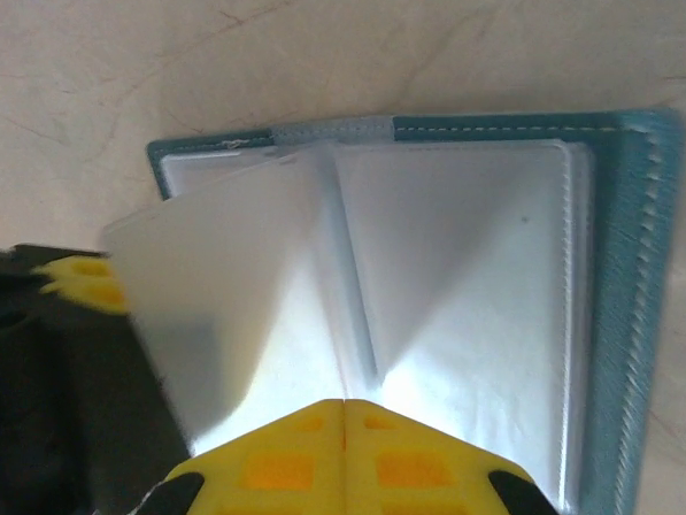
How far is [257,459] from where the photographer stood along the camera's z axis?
2.74 inches

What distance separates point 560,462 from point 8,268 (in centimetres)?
15.9

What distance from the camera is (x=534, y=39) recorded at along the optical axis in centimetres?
9.4

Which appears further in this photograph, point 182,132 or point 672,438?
point 182,132

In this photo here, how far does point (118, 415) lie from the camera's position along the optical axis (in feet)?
0.330

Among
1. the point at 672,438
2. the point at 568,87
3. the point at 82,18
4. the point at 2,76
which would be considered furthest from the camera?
the point at 2,76

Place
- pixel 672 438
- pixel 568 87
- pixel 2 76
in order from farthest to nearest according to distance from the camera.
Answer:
pixel 2 76 > pixel 672 438 > pixel 568 87

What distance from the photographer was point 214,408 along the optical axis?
0.391ft

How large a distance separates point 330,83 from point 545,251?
0.229 ft

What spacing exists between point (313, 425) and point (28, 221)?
0.771 ft

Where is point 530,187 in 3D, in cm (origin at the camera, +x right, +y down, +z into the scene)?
(4.4, -1.6, 10.6)

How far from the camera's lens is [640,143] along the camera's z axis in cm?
9.2

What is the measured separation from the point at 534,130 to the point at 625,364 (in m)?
0.063

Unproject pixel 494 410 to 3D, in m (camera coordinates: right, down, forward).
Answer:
(0.046, 0.047, 0.138)

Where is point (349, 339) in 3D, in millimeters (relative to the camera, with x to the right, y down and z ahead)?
(2, 27, 149)

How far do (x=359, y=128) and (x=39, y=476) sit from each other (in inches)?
4.39

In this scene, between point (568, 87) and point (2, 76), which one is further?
point (2, 76)

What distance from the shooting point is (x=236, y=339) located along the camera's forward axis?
12.3 cm

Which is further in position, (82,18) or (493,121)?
(82,18)

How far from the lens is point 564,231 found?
105mm

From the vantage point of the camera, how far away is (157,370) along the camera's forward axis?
0.340ft

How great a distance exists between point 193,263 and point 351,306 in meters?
0.054

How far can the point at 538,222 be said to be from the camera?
10.8 cm
